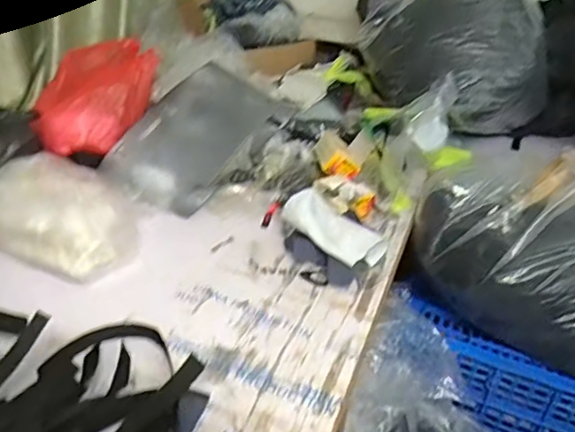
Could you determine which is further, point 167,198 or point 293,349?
point 167,198

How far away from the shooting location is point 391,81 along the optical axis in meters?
1.137

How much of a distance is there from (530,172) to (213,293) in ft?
1.973

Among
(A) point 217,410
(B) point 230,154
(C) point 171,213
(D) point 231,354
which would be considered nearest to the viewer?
(A) point 217,410

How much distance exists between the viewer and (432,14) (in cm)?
115.2

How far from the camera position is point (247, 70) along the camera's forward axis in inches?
43.82

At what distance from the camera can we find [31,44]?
3.727ft

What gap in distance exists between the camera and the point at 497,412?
36.54 inches

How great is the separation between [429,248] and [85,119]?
633mm

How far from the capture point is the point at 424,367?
85.8cm

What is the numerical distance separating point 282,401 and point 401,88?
753 mm

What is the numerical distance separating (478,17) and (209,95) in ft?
1.892

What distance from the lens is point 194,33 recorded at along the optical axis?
4.025 feet

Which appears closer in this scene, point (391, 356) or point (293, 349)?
point (293, 349)

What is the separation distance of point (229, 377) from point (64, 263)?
11.19 inches

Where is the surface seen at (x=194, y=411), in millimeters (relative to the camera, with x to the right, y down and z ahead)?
(-97, 203, 544)

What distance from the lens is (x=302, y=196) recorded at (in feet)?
2.709

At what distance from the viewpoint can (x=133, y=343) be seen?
24.00 inches

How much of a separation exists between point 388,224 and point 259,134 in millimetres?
299

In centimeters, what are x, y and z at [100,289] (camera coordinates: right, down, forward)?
(-25.5, 10.1, 71.2)

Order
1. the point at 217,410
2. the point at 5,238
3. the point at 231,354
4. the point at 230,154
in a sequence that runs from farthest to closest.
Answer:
the point at 230,154 → the point at 5,238 → the point at 231,354 → the point at 217,410

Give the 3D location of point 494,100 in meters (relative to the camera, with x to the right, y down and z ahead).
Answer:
(0.402, -0.224, 1.014)
